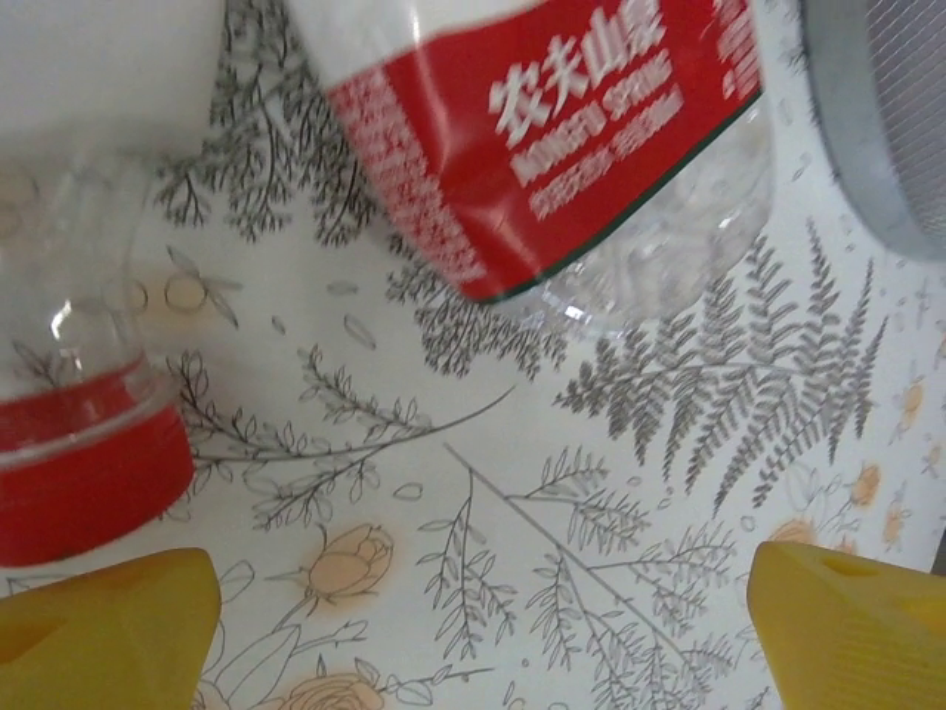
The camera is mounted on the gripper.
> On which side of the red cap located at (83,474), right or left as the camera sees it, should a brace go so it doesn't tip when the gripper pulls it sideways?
right
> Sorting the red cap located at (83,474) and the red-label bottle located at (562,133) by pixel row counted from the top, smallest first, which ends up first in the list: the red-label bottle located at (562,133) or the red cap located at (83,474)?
the red-label bottle
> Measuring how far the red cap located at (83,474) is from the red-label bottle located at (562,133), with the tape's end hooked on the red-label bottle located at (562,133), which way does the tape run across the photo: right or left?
left
